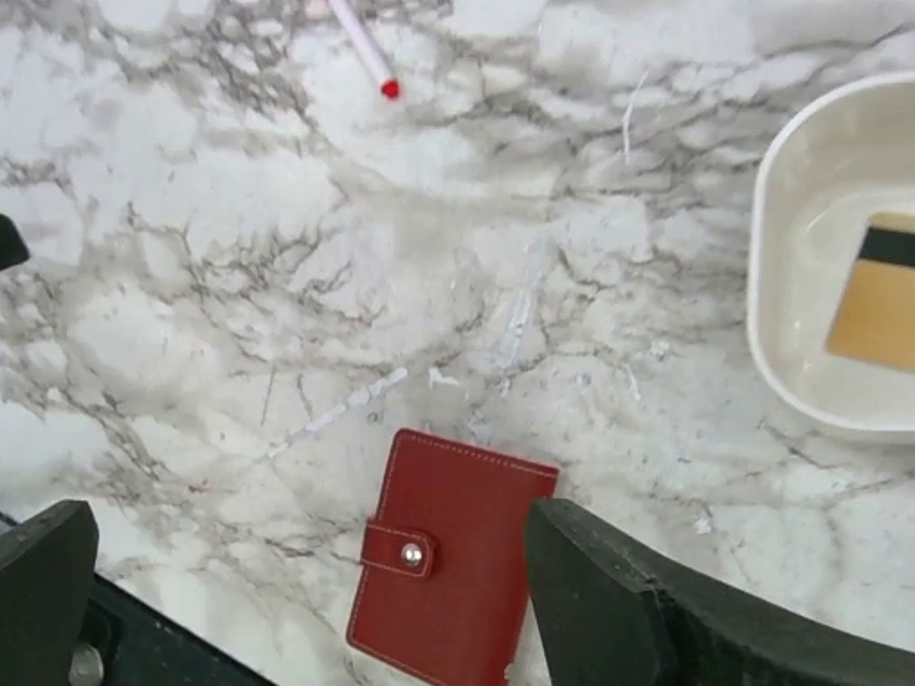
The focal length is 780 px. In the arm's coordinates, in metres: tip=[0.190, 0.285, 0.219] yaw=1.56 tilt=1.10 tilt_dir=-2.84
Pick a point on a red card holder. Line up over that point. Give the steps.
Red card holder: pixel (438, 611)
Spot straight below the gripper: (588, 519)
Error right in the picture ≈ -0.062 m
Error up in the picture ≈ -0.039 m
Picture right, in the arm's axes = (cos(yaw), sin(yaw)) = (cos(1.56), sin(1.56)) = (0.011, 1.000)
Picture up, in the arm's axes = (-sin(yaw), cos(yaw)) = (-1.000, 0.011)
Move = error right * picture right + error up * picture up = -0.062 * (0.011, 1.000) + (-0.039) * (-1.000, 0.011) = (0.038, -0.062) m
Target = tip + move = (0.190, 0.285) + (0.038, -0.062) = (0.228, 0.223) m
Length of the move = sqrt(0.038^2 + (-0.062)^2) = 0.073 m
Already lined up (within 0.02 m)? 0.073 >= 0.02, so no
